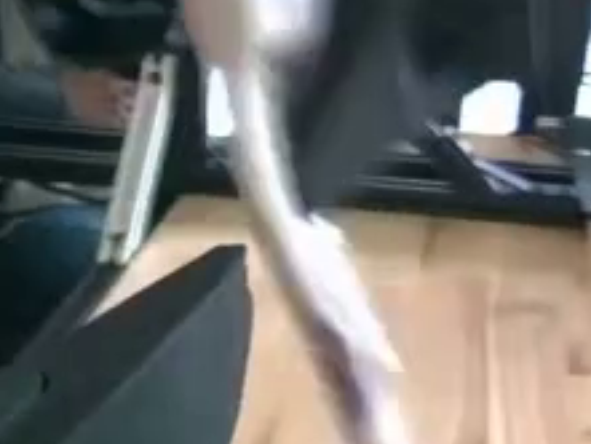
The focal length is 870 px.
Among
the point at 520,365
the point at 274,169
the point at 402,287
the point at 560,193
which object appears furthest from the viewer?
the point at 560,193

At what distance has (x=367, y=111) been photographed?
0.144 metres

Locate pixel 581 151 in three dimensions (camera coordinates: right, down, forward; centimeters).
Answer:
(23.9, -5.8, 69.3)

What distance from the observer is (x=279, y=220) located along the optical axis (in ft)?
0.423

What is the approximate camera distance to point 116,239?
584 millimetres

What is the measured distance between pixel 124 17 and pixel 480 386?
307 millimetres

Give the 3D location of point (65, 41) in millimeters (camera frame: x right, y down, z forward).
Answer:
(-58, -47, 227)

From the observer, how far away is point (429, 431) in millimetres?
429

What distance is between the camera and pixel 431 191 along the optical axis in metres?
0.635

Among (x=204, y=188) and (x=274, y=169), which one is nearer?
(x=274, y=169)

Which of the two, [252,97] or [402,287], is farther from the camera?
[402,287]

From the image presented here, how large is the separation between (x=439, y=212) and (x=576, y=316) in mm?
150

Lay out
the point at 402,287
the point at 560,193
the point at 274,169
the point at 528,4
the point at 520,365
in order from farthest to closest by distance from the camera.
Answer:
1. the point at 560,193
2. the point at 402,287
3. the point at 520,365
4. the point at 528,4
5. the point at 274,169

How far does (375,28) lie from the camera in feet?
0.472

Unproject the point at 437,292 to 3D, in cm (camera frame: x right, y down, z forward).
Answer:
(9.1, 4.4, 54.3)

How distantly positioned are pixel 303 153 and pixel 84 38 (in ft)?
0.379

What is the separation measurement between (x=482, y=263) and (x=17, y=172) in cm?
36.3

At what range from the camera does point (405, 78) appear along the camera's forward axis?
0.504ft

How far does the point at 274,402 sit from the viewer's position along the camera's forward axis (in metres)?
0.452

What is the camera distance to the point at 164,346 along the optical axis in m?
0.080

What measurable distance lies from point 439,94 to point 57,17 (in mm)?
108

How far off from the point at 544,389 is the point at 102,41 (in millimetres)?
322
